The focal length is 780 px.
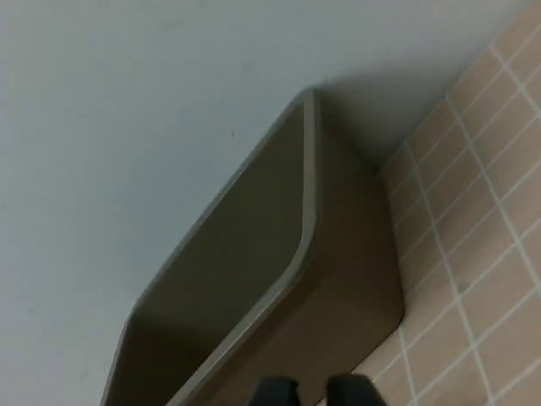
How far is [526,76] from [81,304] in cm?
44.1

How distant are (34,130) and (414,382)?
36.1 centimetres

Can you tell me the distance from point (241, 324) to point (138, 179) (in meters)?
0.24

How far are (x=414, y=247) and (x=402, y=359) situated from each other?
0.283 ft

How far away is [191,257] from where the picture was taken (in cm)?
66.8

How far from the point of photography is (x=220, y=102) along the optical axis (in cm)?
60.3

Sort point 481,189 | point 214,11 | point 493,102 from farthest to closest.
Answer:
point 214,11 > point 493,102 > point 481,189

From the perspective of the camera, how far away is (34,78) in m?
0.59

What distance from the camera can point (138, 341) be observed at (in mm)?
702

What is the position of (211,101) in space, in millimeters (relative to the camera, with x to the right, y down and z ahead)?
(-45, -78, 603)

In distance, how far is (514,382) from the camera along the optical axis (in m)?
0.36

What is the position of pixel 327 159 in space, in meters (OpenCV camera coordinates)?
(0.037, -0.028, 0.504)

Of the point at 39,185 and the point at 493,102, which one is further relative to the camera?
the point at 39,185

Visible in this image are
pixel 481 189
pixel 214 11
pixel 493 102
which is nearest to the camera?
pixel 481 189

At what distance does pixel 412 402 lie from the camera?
420 millimetres

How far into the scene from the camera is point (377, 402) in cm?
10.1

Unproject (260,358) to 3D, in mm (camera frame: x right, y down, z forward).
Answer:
(-6, 92, 459)

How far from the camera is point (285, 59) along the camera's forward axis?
58.1 centimetres

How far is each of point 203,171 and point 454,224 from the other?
236mm

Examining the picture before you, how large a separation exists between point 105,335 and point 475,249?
0.42 meters

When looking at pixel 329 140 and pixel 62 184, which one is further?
pixel 62 184

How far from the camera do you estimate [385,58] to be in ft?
1.90
